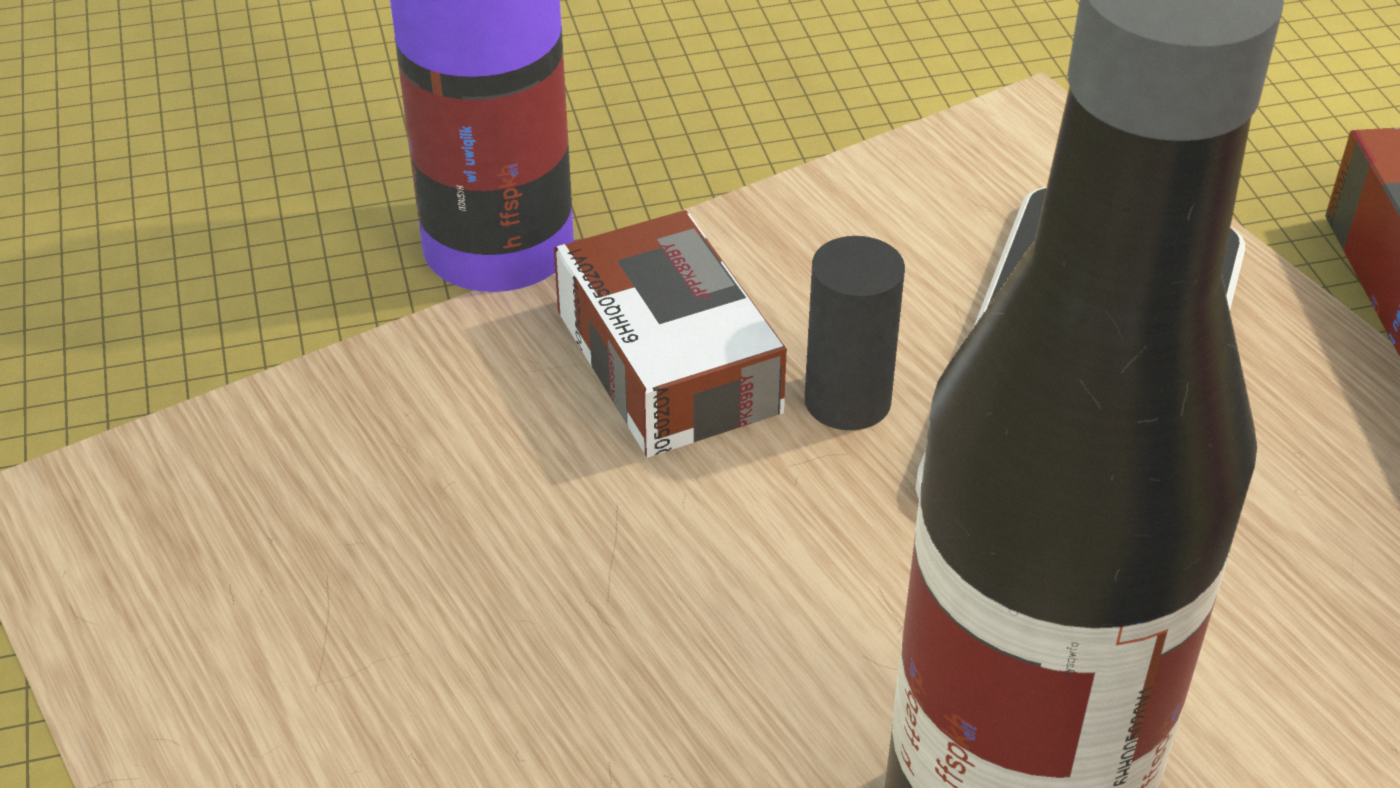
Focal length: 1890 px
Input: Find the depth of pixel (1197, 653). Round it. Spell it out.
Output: Thirty-seven centimetres.
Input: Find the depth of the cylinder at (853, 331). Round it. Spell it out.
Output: Fifty-two centimetres.
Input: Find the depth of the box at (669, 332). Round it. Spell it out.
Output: Fifty-three centimetres.
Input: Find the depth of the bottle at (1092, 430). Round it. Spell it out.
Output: Thirty-two centimetres.
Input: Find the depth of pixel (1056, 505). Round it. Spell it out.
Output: Thirty-three centimetres.
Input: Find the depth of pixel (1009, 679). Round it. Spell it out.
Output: Thirty-six centimetres.
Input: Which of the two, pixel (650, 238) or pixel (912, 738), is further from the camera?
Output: Pixel (650, 238).
